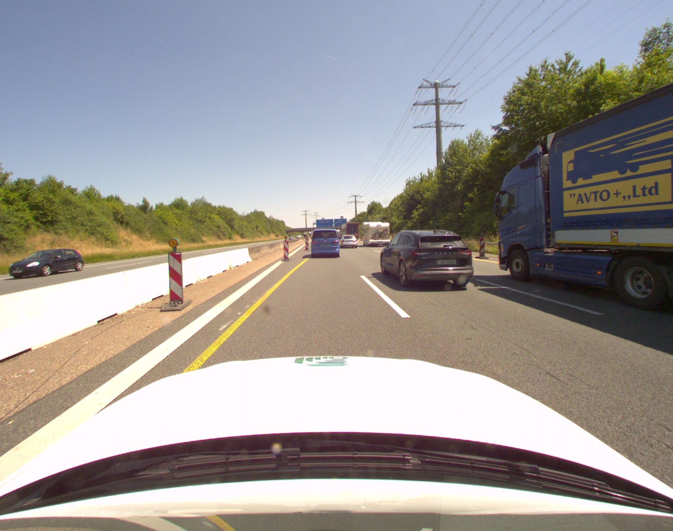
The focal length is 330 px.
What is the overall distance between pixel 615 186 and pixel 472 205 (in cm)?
3201

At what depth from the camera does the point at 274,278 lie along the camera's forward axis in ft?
37.8

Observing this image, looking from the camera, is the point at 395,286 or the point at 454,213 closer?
the point at 395,286

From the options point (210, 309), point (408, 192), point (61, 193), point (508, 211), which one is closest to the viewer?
point (210, 309)

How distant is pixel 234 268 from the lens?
15.2 m

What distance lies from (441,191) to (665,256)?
147ft

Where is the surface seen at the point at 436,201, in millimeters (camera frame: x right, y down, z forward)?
(15274, -9778, 51255)

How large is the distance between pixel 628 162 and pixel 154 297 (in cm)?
1057

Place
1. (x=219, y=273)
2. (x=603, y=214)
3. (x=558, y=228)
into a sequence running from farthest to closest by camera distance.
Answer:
(x=219, y=273), (x=558, y=228), (x=603, y=214)

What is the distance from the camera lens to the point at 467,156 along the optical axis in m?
45.6

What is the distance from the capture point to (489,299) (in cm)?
779

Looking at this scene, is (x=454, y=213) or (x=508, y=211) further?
(x=454, y=213)

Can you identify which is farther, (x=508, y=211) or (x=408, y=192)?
(x=408, y=192)

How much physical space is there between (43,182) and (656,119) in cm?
6143

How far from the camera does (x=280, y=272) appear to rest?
1313 centimetres

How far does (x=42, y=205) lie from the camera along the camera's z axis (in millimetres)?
31147

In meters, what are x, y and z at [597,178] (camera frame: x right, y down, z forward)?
(5.66, -1.90, 7.40)

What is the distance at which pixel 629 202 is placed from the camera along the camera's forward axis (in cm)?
676

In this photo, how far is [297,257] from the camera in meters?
21.6

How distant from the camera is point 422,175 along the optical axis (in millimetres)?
78626

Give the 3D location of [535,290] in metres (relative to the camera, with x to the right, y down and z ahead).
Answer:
(5.02, 0.58, 8.83)

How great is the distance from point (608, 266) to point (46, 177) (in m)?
58.2

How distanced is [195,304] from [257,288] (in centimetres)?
232
